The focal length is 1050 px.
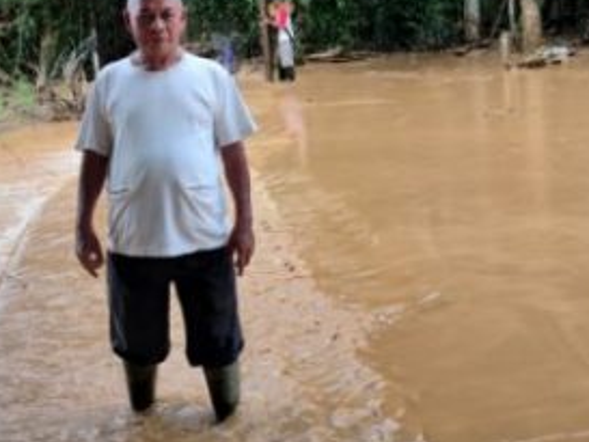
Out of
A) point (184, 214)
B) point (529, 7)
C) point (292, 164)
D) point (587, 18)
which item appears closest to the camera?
point (184, 214)

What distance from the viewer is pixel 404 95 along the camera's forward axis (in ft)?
44.3

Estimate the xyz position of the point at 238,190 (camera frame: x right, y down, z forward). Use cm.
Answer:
(-18, -10, 343)

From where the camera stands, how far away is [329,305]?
466 cm

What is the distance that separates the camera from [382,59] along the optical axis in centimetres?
2026

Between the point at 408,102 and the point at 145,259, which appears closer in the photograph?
the point at 145,259

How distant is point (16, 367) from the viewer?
4145 millimetres

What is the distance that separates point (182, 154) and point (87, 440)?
3.19 feet

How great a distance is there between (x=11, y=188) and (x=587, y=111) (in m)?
5.48

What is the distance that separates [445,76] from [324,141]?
6.44 m

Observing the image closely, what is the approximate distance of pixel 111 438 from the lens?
3.41 metres

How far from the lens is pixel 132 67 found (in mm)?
3277

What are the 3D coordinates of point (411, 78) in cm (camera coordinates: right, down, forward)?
(180, -221, 1605)

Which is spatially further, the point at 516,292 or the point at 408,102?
the point at 408,102

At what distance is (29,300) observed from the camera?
512cm

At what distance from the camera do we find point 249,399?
365 cm

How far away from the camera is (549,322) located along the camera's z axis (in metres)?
4.06

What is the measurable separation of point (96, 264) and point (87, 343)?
1046mm

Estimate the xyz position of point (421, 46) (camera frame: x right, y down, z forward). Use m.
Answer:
(2.62, -3.59, 21.27)

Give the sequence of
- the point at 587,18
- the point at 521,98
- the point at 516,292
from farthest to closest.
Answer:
the point at 587,18
the point at 521,98
the point at 516,292

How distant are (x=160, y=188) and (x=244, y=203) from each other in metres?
0.32

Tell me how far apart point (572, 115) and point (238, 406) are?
718cm

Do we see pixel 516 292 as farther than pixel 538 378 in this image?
Yes
